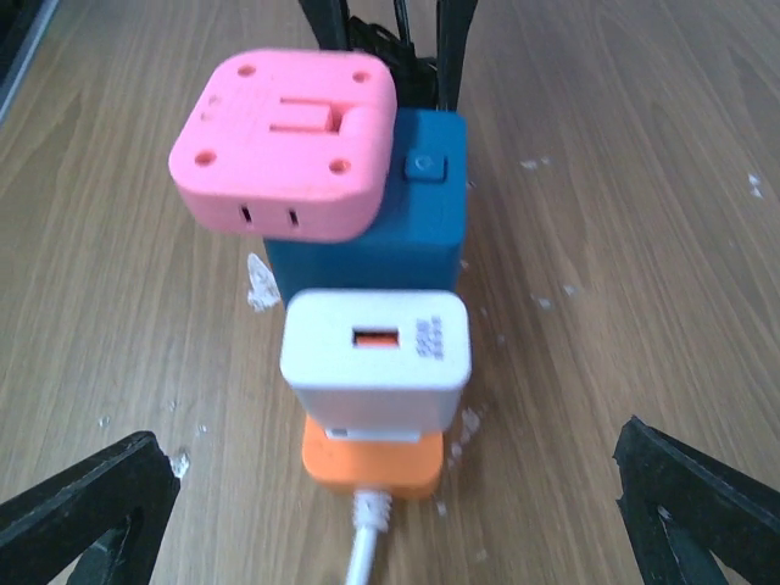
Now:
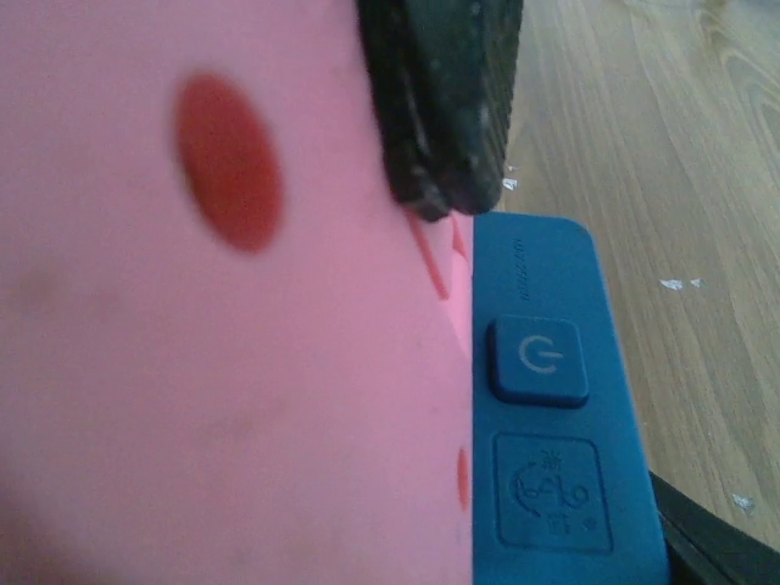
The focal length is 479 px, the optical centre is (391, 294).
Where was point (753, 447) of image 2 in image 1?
[577, 257]
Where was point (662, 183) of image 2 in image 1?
[523, 91]
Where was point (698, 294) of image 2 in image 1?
[547, 168]
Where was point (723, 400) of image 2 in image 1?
[560, 232]
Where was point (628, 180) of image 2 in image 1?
[498, 93]
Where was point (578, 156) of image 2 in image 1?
hidden
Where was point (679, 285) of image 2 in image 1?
[533, 164]
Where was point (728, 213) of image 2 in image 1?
[570, 107]
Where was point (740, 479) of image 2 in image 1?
[568, 276]
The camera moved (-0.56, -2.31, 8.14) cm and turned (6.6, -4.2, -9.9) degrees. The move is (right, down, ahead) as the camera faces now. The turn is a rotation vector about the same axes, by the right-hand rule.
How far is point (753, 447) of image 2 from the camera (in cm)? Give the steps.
Same point in image 1: (577, 257)
Lens distortion: small
With the camera's turn undone = (577, 257) rotated by (-6.6, 4.2, 9.9) degrees = (618, 348)
Parallax in x = 618 − 753 = -135 px
Pixels from centre = 618 − 391 = 227 px
Depth = (focal length × move right − pixels from centre × move ahead) ÷ parallax = (479 × (-0.56) − 227 × 8.14) ÷ (-135) = (-268.24 − 1847.78) ÷ (-135) = -2116.02 ÷ (-135) = 15.7 cm
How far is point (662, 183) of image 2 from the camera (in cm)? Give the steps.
Same point in image 1: (523, 91)
Lens distortion: small
With the camera's turn undone = (523, 91) rotated by (-6.6, 4.2, 9.9) degrees = (584, 177)
Parallax in x = 584 − 662 = -78 px
Pixels from centre = 584 − 391 = 193 px
Depth = (focal length × move right − pixels from centre × move ahead) ÷ parallax = (479 × (-0.56) − 193 × 8.14) ÷ (-78) = (-268.24 − 1571.02) ÷ (-78) = -1839.26 ÷ (-78) = 23.6 cm
